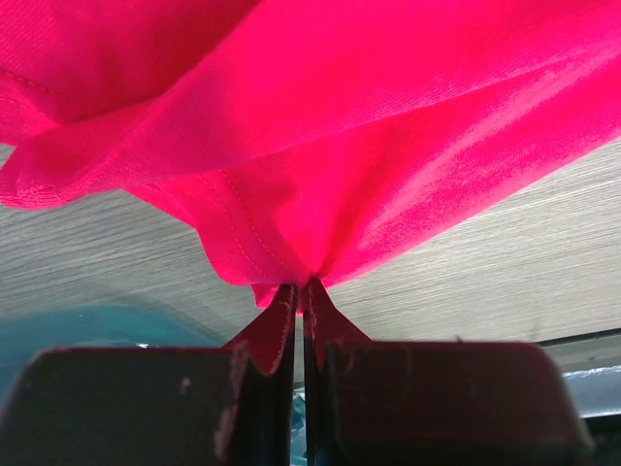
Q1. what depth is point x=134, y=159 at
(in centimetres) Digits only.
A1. 11.2

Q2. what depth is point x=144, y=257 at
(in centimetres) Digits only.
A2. 18.2

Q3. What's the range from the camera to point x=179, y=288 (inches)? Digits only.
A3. 8.2

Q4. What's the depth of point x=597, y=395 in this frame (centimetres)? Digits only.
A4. 55.0

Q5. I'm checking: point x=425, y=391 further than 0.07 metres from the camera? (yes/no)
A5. no

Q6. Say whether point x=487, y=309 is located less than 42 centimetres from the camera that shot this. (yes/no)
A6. yes

